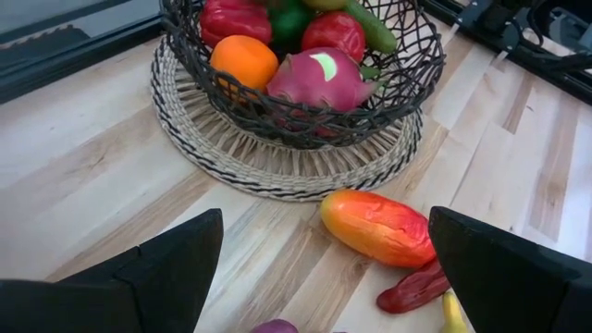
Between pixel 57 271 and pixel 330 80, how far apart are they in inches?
11.37

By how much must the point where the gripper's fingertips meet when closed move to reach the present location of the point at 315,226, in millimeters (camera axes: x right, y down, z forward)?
(8, 40, 204)

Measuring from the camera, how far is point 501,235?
7.9cm

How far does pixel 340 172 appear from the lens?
0.352m

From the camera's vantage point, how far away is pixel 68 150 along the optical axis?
0.301 meters

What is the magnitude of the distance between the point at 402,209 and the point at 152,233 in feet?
0.764

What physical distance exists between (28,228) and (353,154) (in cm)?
33.0

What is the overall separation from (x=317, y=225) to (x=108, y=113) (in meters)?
0.264

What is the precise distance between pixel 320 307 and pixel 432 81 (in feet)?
0.817

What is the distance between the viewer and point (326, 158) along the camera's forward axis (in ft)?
1.172

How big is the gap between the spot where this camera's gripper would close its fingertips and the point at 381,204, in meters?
0.182

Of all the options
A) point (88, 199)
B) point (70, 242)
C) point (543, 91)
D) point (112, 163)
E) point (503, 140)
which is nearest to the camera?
point (70, 242)

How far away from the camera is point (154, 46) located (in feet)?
1.331

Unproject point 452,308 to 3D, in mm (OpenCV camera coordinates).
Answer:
(146, 132, 283)

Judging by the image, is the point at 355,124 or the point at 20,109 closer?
the point at 355,124

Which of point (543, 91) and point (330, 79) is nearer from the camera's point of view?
point (330, 79)

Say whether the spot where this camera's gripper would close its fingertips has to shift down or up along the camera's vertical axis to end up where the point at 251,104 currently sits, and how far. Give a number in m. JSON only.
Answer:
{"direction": "up", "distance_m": 0.077}

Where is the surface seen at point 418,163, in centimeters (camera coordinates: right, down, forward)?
(15.7, -0.9, 39.2)

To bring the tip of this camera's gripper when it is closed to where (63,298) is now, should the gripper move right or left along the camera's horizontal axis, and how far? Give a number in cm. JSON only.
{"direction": "left", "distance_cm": 4.5}

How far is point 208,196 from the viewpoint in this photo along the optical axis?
30.7cm

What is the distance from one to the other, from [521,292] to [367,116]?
0.689ft

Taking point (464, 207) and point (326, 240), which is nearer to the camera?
point (326, 240)

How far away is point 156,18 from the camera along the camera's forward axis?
0.419 meters

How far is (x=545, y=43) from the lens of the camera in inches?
24.95

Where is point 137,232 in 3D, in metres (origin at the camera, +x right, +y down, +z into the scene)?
(-0.148, 0.058, 0.272)

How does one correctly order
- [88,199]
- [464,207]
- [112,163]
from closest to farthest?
[88,199], [112,163], [464,207]

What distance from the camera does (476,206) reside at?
37.2 cm
